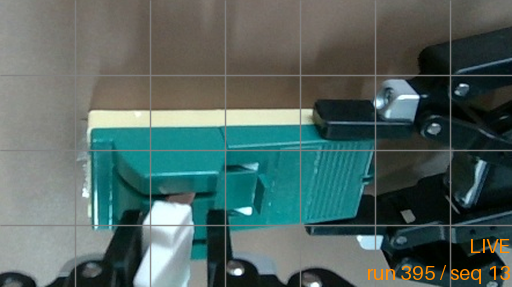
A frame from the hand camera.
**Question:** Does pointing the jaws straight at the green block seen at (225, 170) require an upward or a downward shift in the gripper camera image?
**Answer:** up

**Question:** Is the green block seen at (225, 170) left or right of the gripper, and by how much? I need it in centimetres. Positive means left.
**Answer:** -1.9

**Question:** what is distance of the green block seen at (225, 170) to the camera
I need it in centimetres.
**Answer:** 17.5

